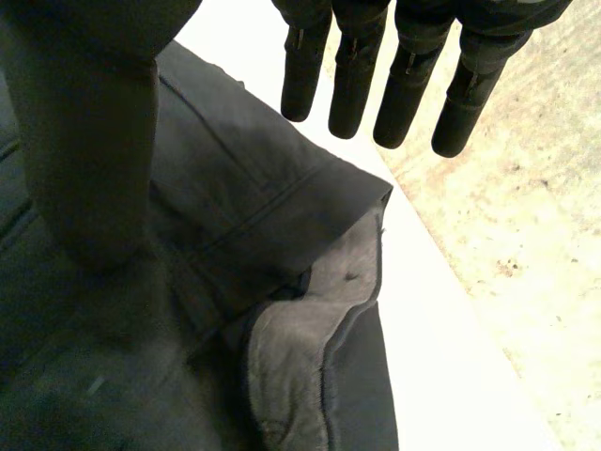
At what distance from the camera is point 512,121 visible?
50.6 centimetres

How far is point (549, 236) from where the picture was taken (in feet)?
1.587

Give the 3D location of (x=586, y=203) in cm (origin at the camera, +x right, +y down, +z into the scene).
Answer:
(36.2, -2.4, 45.8)

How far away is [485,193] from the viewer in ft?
1.742

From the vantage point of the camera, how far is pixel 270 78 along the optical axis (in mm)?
472

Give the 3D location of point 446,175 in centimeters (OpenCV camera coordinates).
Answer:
(22.8, -7.2, 56.4)

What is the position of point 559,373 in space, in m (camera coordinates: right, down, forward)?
(0.344, 0.198, 0.481)

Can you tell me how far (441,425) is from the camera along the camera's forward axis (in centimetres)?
34.6

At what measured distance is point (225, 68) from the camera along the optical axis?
0.403 metres

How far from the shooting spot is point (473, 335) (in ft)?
1.559

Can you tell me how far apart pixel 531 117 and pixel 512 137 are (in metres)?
0.033

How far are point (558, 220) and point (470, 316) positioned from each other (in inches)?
6.63

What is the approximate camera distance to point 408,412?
330 mm

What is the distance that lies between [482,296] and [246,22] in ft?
1.711

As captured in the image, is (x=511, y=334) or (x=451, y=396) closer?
(x=451, y=396)

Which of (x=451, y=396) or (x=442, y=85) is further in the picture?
(x=442, y=85)

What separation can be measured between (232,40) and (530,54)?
1.287ft

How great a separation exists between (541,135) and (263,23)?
0.433m

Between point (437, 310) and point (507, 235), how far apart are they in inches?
6.71

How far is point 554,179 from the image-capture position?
0.478 m
